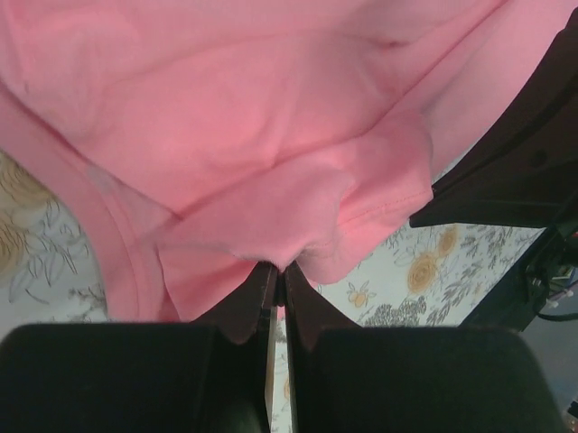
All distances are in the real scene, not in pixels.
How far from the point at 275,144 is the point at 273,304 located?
131mm

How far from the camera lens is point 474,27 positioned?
10.05 inches

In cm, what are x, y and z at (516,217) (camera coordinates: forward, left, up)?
(21.2, -14.2, 0.1)

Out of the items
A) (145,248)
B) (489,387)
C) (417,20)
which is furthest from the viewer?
(417,20)

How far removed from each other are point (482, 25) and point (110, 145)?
26.6 centimetres

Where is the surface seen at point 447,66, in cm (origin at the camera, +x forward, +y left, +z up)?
(25.0, -11.8, 10.9)

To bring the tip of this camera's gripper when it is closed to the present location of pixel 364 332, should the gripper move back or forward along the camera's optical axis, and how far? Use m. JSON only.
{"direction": "back", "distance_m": 0.116}

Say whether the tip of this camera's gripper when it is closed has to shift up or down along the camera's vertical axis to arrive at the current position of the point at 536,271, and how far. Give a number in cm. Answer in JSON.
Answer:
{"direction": "down", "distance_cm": 4.8}

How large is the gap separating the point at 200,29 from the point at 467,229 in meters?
0.310

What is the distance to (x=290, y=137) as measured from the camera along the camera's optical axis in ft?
0.704

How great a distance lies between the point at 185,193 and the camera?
19.5 centimetres

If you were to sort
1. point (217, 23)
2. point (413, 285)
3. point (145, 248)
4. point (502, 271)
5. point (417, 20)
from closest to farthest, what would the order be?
point (217, 23), point (145, 248), point (417, 20), point (413, 285), point (502, 271)

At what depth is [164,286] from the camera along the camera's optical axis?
20.0 cm

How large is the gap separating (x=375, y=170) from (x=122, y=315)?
0.166 m

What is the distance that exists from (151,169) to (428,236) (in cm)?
25.1

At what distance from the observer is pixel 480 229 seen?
36.8 centimetres

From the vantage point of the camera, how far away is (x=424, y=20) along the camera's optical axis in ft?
0.782

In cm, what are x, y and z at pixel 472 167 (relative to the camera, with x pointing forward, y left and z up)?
(19.6, -10.6, 2.9)

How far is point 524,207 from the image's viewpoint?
206mm

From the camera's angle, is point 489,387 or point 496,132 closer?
point 489,387

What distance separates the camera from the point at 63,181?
16.7 cm

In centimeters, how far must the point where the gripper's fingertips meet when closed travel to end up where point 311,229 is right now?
2.2

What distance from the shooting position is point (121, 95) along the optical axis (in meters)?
0.162

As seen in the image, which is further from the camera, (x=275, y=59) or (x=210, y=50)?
(x=275, y=59)

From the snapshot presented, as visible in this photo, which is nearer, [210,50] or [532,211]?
[210,50]

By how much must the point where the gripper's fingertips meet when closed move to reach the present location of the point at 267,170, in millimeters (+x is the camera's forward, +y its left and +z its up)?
(61, 7, 47)

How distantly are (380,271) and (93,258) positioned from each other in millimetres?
219
